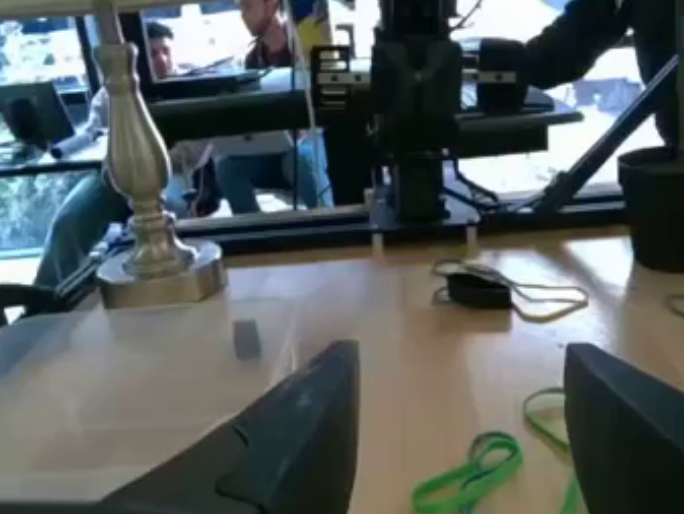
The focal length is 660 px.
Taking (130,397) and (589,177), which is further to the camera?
(589,177)

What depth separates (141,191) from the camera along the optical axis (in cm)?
65.6

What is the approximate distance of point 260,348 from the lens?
486 mm

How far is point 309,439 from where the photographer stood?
0.071m

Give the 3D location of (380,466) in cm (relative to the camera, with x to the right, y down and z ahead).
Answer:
(2.3, 12.2, 38.2)

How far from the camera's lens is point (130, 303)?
648 mm

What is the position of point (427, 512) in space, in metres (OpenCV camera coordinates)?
(0.045, 0.133, 0.339)

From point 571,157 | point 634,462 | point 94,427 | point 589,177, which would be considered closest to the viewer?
point 634,462

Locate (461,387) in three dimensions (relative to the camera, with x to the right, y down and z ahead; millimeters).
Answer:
(84, 90, 452)

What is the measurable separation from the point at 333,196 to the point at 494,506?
766 millimetres

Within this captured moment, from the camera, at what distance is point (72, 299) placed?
2.249 feet

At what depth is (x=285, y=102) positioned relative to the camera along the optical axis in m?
0.946

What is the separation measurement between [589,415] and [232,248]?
2.371 ft

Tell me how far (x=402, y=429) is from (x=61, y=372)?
9.05 inches

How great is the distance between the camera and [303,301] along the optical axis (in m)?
0.631

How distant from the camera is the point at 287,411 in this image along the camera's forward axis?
7.8 centimetres

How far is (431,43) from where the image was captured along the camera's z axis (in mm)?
560

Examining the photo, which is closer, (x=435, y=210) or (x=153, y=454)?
(x=153, y=454)

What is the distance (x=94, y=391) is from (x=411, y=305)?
271 mm

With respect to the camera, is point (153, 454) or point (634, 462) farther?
point (153, 454)

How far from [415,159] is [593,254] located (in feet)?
0.713

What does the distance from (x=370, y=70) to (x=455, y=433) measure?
312 millimetres

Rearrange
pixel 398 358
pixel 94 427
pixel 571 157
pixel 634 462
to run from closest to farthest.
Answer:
pixel 634 462
pixel 94 427
pixel 398 358
pixel 571 157
